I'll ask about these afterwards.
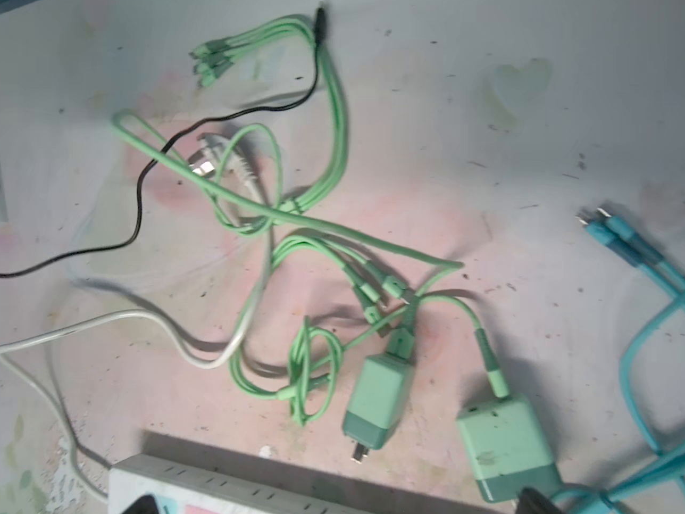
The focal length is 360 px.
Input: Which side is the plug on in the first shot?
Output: Right
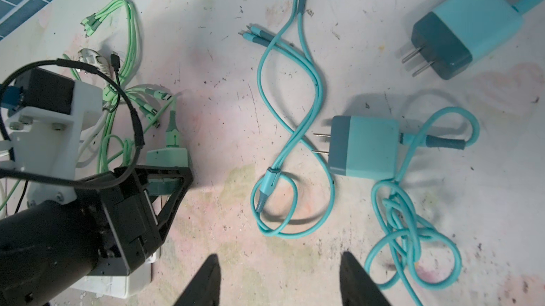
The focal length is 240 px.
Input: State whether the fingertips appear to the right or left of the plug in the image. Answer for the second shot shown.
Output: Left
